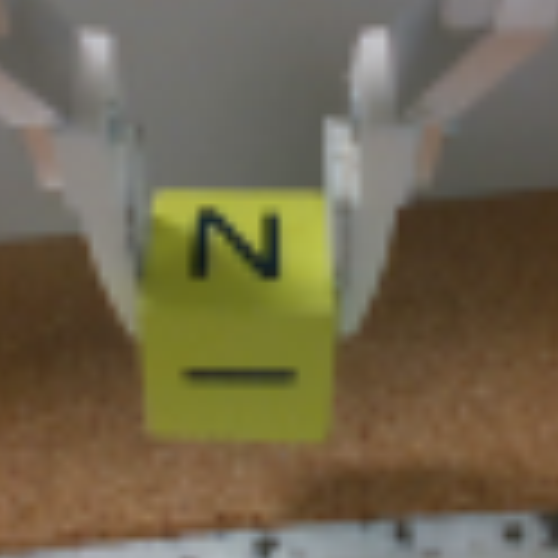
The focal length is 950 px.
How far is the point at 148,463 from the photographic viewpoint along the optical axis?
0.697 ft

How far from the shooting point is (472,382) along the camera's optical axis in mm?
245

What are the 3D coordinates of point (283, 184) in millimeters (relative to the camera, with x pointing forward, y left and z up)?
(426, -2, 43)

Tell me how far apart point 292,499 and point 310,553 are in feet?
0.040

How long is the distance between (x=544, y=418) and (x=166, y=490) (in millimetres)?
89

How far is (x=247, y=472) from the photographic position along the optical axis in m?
0.207

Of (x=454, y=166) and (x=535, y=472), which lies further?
(x=454, y=166)

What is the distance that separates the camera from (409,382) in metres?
0.247

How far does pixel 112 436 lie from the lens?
0.743 ft

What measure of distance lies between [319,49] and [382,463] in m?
0.242

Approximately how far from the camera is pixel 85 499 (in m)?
0.200

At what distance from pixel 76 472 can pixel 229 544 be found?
0.043 m

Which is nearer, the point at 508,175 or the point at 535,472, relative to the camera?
the point at 535,472

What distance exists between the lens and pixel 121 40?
39.6 centimetres

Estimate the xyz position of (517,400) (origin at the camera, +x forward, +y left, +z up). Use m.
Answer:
(0.232, -0.058, -0.030)

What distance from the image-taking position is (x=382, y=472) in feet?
0.672

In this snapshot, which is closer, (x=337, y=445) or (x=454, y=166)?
(x=337, y=445)

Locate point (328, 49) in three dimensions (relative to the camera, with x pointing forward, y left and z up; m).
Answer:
(0.407, -0.021, 0.098)

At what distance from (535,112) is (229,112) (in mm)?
135

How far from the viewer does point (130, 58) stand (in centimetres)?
39.9

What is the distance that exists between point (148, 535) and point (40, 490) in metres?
0.030
